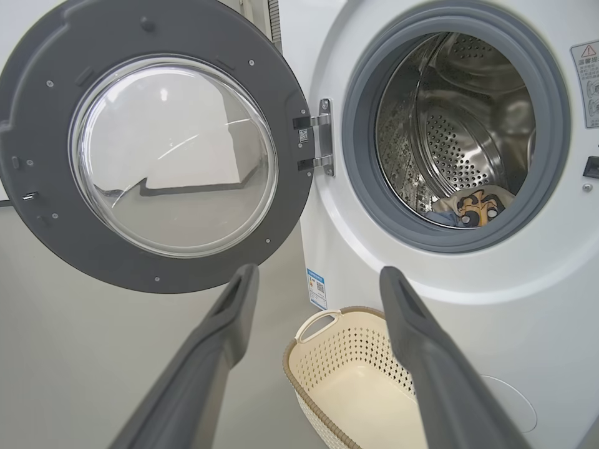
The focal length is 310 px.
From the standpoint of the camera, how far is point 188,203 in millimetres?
441

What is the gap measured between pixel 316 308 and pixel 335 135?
1.486 ft

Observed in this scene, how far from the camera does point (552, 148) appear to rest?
29.7cm

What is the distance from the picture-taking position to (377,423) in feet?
1.685

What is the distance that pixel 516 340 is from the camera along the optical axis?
0.384 meters

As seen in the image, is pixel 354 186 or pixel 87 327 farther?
pixel 87 327

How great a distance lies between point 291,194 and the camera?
53.6 centimetres

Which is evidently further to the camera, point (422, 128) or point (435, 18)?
point (422, 128)

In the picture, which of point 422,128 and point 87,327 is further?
point 87,327

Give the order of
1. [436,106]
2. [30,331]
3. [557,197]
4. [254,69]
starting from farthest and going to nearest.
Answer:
[30,331], [436,106], [254,69], [557,197]

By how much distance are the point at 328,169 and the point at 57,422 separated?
2.291 ft

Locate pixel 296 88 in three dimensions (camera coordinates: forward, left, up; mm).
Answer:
(475, 4, 212)

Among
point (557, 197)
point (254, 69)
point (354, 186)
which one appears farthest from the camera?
point (354, 186)

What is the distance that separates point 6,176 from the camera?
366 millimetres

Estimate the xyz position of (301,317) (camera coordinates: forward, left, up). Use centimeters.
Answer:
(76.5, -0.6, -23.1)

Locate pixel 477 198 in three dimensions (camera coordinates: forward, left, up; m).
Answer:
(0.568, -0.338, 0.049)

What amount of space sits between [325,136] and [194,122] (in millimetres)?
223

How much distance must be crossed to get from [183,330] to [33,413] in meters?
0.315

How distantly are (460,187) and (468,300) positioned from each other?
12.20 inches

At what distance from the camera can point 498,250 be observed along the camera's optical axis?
0.381m

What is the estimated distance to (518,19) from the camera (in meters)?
0.278

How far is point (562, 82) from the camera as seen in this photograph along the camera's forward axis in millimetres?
273

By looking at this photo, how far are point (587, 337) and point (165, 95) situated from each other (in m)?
0.568
